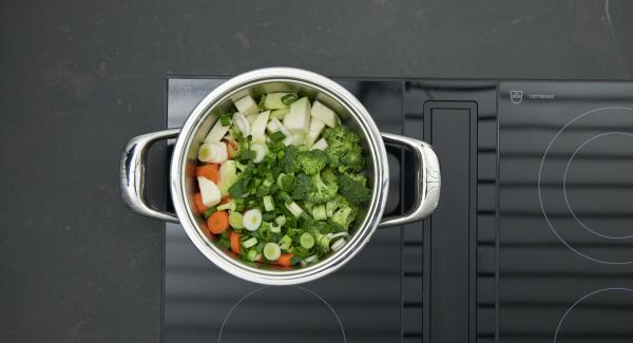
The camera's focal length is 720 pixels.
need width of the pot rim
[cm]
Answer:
around 25.2 cm
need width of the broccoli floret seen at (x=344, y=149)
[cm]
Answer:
around 4.5 cm
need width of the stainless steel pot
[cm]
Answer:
around 25.2 cm
